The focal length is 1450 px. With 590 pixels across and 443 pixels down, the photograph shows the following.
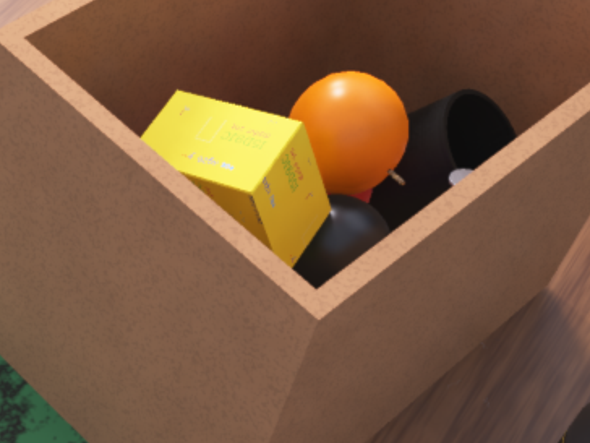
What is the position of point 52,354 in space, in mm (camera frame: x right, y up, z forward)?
(-126, -69, 747)

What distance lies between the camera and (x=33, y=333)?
2.463 feet

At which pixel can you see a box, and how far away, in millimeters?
(247, 167), 652 millimeters

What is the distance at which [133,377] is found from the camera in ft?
2.295

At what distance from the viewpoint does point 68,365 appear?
741 mm

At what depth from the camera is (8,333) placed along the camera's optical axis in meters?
0.770

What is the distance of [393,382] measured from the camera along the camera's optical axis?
760 mm

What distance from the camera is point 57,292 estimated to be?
71.1cm

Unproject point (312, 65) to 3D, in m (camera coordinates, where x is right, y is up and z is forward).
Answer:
(0.010, 0.097, 0.917)

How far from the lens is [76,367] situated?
28.95 inches

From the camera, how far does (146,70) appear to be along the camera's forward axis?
0.751 metres
